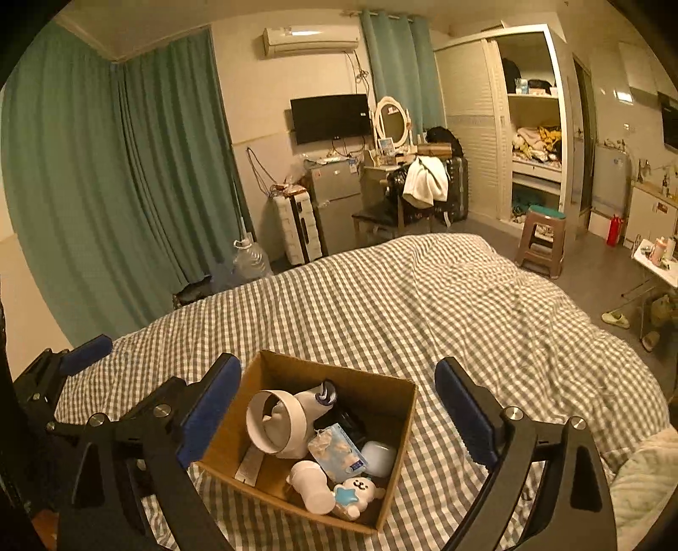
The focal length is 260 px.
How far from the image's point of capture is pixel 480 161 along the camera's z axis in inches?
87.50

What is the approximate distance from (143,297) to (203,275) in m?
0.865

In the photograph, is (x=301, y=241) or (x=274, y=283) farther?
(x=301, y=241)

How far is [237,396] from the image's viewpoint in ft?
0.981

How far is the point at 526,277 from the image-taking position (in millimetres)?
578

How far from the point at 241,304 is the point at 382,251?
1.382ft

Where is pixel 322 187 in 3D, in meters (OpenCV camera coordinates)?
(-0.133, -0.766, 1.978)

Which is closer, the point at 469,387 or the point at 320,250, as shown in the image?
the point at 469,387

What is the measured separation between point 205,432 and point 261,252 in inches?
72.04

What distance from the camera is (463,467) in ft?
0.870

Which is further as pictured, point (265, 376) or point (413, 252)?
point (413, 252)

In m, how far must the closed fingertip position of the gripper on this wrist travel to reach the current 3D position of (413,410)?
0.184

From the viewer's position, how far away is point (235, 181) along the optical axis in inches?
81.34

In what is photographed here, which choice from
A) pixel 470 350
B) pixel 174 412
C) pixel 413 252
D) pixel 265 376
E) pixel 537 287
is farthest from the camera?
pixel 413 252

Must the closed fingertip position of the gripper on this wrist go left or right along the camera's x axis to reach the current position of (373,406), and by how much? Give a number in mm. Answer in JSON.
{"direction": "right", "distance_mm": 47}

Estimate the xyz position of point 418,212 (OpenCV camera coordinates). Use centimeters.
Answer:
(47.2, -42.9, 147.4)

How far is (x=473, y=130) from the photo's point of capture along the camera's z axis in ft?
6.897

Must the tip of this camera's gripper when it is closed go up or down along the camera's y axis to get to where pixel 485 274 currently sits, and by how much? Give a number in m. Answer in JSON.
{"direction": "up", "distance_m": 0.065}

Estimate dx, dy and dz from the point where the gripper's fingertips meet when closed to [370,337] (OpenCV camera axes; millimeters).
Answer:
(59, 65, 363)

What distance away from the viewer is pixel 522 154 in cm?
185.3

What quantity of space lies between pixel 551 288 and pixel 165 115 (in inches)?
106.90

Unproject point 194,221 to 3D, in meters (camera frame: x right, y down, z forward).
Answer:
(-1.304, -0.565, 2.059)

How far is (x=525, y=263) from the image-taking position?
66.49 inches

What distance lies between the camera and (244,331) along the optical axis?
0.558 metres

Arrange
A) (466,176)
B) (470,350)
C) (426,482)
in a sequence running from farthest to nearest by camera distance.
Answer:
(466,176)
(470,350)
(426,482)

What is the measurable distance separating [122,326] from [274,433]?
54.20 inches

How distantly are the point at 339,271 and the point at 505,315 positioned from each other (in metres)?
0.421
